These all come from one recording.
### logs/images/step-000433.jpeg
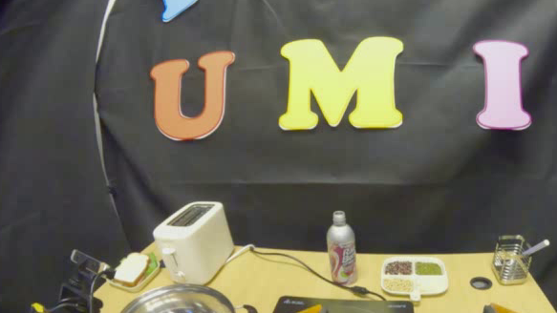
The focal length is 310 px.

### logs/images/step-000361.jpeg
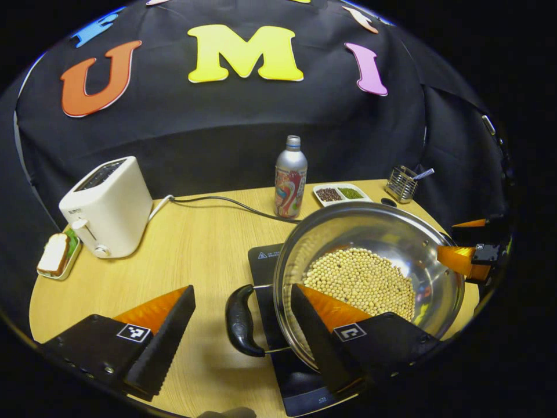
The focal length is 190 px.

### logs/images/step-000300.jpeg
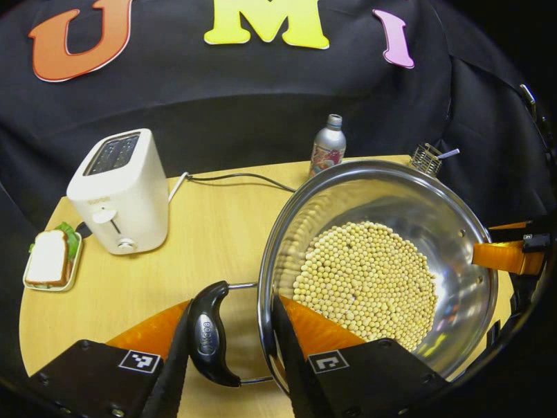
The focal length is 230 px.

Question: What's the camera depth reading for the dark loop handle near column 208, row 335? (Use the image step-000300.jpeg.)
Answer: Its depth is about 100 mm.

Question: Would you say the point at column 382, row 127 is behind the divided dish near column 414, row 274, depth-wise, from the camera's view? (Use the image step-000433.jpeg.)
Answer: Yes

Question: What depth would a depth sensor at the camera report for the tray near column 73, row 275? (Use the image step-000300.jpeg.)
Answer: It's about 206 mm away.

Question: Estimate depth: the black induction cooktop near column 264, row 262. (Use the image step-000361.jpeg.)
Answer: 237 mm, roughly.

